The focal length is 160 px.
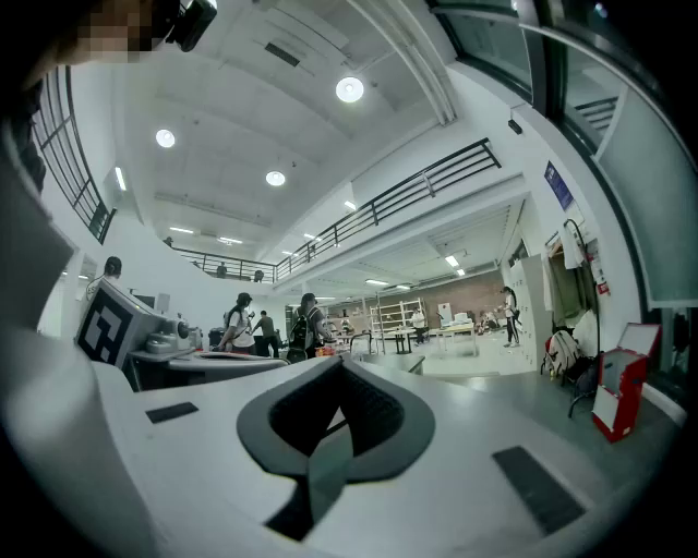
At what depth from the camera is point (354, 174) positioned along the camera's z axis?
3.95 metres

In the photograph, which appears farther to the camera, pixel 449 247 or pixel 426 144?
pixel 449 247

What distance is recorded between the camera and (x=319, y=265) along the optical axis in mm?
4330

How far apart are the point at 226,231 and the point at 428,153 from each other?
8167 mm

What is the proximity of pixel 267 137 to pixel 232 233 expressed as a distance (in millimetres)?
4953

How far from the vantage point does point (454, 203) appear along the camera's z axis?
212.7 cm

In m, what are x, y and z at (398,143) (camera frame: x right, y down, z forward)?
(1.196, -3.004, 3.029)

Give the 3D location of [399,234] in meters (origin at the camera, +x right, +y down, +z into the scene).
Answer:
(0.956, -0.741, 2.786)

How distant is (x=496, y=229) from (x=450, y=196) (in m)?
2.03

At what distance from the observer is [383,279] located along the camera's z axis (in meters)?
5.21

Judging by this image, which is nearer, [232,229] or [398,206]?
[398,206]

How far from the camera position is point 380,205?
10.903 feet

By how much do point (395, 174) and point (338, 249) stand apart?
2.09 m

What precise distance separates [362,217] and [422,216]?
1.58 meters

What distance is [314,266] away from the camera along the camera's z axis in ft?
14.56

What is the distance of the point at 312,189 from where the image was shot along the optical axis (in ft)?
16.32

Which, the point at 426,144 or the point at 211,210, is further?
the point at 211,210

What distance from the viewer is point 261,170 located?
440.1cm

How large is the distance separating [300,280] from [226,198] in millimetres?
4310

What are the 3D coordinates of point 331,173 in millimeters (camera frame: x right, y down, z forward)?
(-421, -3029, 4391)

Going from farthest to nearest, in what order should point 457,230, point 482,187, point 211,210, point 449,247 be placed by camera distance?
point 211,210
point 449,247
point 457,230
point 482,187

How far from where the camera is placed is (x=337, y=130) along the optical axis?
359.5cm

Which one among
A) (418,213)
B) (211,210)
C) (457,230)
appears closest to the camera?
(418,213)
